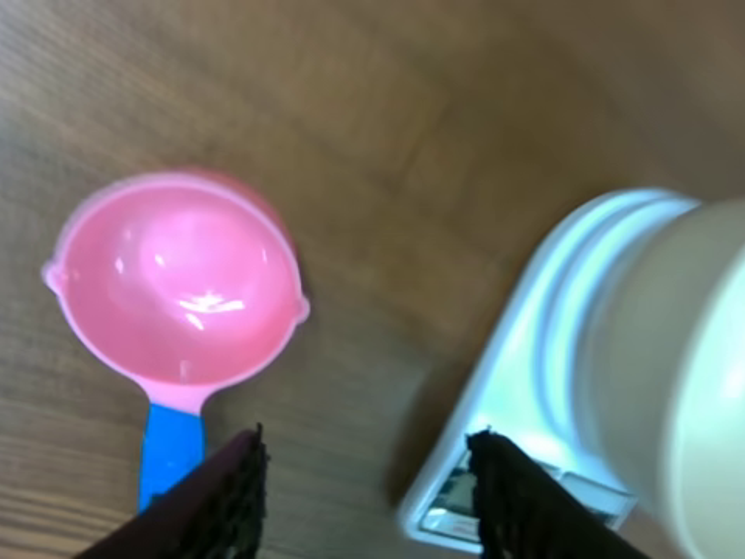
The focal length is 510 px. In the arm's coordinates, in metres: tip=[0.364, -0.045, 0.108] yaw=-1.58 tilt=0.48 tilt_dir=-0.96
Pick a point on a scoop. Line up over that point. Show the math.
Scoop: at (173, 270)
Where the gripper would land: (274, 330)
Gap right in the image ≈ -0.032 m
Gap up in the image ≈ 0.022 m
Image right, in the arm's axes = (cos(yaw), sin(yaw)) = (cos(-1.58), sin(-1.58)) = (-0.009, -1.000)
Image up, in the arm's axes = (-sin(yaw), cos(yaw)) = (1.000, -0.009)
Move = gap right × image right + gap up × image up = -0.032 × (-0.009, -1.000) + 0.022 × (1.000, -0.009) = (0.022, 0.032) m
New position = tip + move = (0.364, -0.045) + (0.022, 0.032) = (0.386, -0.013) m
Distance to move = √(0.022² + 0.032²) = 0.039 m
Lined up already (within 0.02 m)? 0.039 ≥ 0.02, so no
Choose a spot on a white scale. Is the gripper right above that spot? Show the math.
White scale: at (519, 398)
Where the gripper would land: (274, 330)
Gap right in the image ≈ 0.120 m
Gap up in the image ≈ -0.051 m
Image right, in the arm's axes = (cos(yaw), sin(yaw)) = (cos(-1.58), sin(-1.58)) = (-0.009, -1.000)
Image up, in the arm's axes = (-sin(yaw), cos(yaw)) = (1.000, -0.009)
Move = gap right × image right + gap up × image up = 0.120 × (-0.009, -1.000) + (-0.051) × (1.000, -0.009) = (-0.052, -0.120) m
New position = tip + move = (0.364, -0.045) + (-0.052, -0.120) = (0.312, -0.165) m
Distance to move = √((-0.052)² + (-0.120)²) = 0.131 m
Lined up (within 0.02 m)? 0.131 ≥ 0.02, so no
